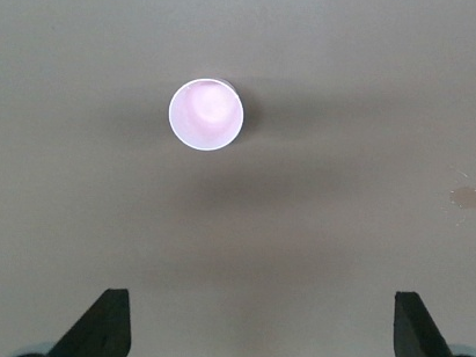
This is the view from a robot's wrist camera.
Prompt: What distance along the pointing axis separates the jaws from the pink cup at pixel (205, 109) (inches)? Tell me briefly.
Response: About 14.9 inches along the axis.

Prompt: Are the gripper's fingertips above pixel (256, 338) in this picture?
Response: Yes.

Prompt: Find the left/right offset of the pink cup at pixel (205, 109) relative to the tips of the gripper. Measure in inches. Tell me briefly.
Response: From here, 3.7 inches left.

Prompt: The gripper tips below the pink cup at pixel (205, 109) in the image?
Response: Yes.

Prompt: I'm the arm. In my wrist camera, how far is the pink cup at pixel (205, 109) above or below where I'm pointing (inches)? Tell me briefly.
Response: The pink cup at pixel (205, 109) is 2.2 inches up.

